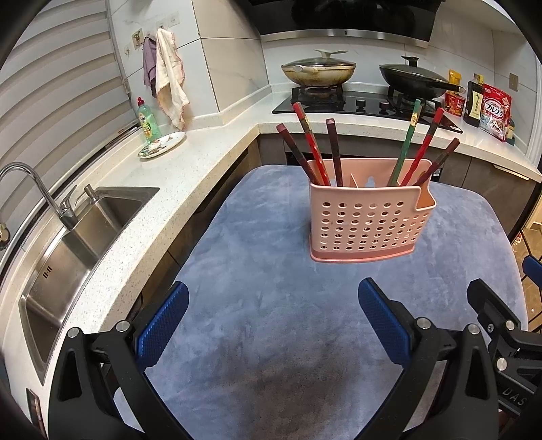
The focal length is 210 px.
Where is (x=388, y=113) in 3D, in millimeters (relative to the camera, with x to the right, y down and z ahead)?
(428, -389, 605)

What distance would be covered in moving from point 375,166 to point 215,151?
432mm

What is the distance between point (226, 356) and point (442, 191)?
1.861 feet

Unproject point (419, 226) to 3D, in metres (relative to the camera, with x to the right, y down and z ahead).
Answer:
(0.224, 0.011, 0.259)

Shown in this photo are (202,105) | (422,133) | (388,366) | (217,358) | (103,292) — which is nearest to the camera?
(388,366)

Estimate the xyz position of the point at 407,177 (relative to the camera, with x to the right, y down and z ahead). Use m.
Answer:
(0.171, -0.053, 0.219)

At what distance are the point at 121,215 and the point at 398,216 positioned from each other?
29.27 inches

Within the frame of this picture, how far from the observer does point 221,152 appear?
0.536m

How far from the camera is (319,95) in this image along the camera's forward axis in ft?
2.522

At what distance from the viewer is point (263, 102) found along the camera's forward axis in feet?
2.985

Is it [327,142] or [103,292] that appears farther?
[327,142]

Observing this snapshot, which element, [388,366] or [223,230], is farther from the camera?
[223,230]

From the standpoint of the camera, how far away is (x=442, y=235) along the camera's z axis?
11.99 inches

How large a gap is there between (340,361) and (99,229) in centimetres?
78.8

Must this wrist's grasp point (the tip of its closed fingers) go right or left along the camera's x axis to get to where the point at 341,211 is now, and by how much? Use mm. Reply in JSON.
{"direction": "right", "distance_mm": 84}

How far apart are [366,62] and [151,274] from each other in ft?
4.199

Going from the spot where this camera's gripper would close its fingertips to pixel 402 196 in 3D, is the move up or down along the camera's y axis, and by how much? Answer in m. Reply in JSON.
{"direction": "up", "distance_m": 0.063}

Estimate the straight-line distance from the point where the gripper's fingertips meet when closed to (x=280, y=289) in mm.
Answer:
180

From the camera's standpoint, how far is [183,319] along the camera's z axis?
10.89 inches

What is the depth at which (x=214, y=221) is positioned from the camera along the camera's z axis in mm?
427

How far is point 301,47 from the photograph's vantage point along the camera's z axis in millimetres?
842

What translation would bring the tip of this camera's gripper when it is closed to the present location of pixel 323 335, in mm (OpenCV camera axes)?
(68, 118, 106)

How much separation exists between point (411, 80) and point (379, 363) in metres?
0.862

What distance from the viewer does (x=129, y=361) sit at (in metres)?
0.045

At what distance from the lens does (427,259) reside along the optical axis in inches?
11.03

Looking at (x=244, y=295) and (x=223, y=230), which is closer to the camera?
(x=244, y=295)

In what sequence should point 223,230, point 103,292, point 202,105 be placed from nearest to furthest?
point 103,292, point 223,230, point 202,105
